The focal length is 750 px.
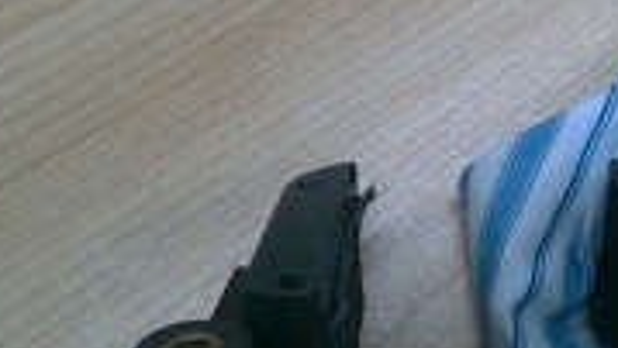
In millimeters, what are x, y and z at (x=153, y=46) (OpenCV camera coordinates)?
(-24, -20, 122)

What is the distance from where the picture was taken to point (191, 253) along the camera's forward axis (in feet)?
0.367

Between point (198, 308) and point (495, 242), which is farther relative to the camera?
point (198, 308)

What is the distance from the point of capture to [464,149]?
11.4 cm

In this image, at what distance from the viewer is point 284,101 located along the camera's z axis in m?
0.118

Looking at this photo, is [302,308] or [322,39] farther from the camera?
[322,39]

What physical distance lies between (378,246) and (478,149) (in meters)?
0.022

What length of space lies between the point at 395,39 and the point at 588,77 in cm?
3.2

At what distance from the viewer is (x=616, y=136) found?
0.090 metres

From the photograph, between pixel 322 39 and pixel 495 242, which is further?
pixel 322 39

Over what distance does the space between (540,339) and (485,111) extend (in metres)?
0.042

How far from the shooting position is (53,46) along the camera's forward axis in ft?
0.404

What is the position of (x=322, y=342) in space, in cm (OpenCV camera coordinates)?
(0.2, 1.6, 7.1)

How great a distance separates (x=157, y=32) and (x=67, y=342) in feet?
0.162

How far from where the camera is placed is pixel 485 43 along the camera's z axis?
119mm

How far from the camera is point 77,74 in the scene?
0.122 meters

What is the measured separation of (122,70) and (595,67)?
0.075m

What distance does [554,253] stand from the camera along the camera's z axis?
0.088 meters

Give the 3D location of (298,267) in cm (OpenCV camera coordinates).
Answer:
(-0.1, 0.9, 7.4)

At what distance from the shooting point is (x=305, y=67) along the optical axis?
4.71 inches
